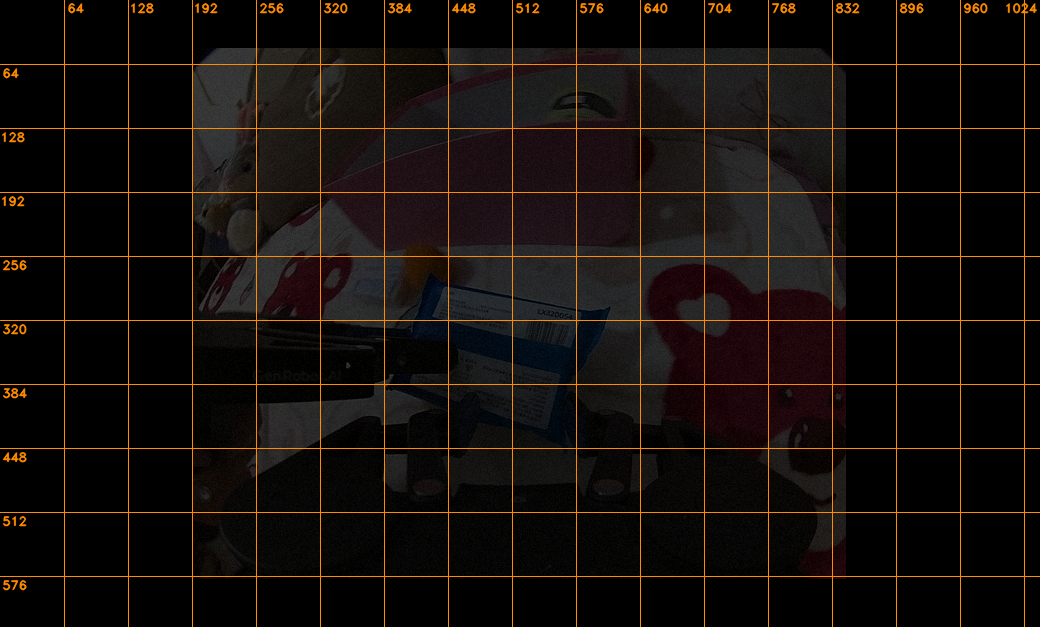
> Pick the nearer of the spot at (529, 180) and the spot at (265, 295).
In the depth comparison of the spot at (529, 180) and the spot at (265, 295), the closer one is the spot at (529, 180).
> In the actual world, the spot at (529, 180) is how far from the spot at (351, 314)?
The real-world distance between the spot at (529, 180) and the spot at (351, 314) is approximately 9 in.
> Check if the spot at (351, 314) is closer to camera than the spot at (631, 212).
no
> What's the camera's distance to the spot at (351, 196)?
The z-distance from the camera to the spot at (351, 196) is 9 in.
